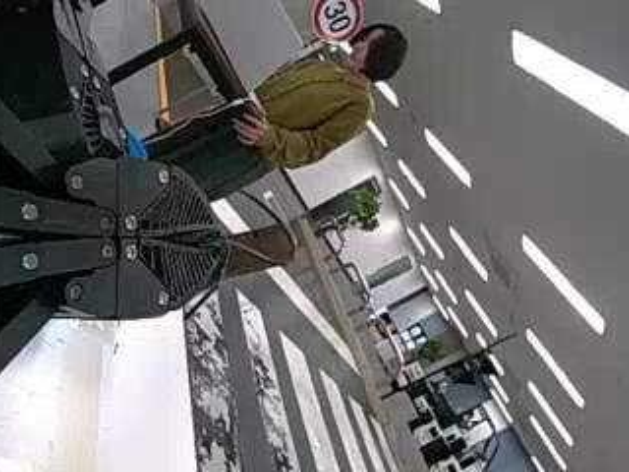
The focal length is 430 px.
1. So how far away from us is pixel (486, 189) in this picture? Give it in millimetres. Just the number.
5180
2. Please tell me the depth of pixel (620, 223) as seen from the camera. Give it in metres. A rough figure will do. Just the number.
2.98
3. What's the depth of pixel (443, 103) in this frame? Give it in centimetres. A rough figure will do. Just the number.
522
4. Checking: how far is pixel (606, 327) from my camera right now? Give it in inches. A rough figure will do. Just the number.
156
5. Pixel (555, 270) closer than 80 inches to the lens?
No.
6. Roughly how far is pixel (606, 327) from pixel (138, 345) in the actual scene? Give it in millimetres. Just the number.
4674
